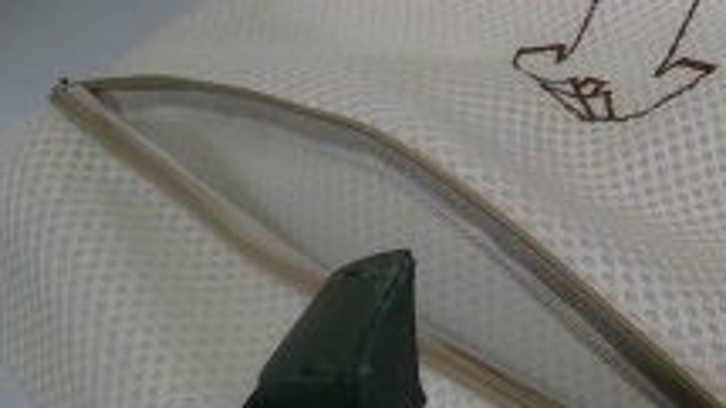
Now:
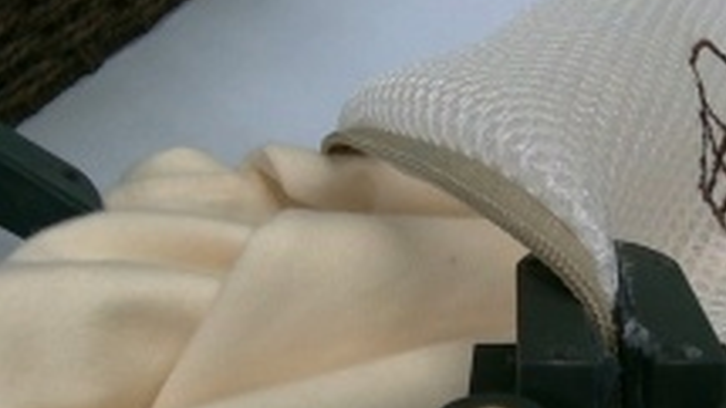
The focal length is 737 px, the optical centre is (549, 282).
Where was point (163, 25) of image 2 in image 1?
out of view
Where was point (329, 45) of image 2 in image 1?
out of view
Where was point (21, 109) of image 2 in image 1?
out of view
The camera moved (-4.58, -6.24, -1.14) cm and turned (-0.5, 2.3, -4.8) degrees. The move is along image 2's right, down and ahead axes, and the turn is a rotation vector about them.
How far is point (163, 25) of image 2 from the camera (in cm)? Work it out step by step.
In image 1: out of view, so can't triangulate
Depth ~ 30.6 cm
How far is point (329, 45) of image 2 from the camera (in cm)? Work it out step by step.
In image 1: out of view, so can't triangulate
Depth ~ 29.4 cm
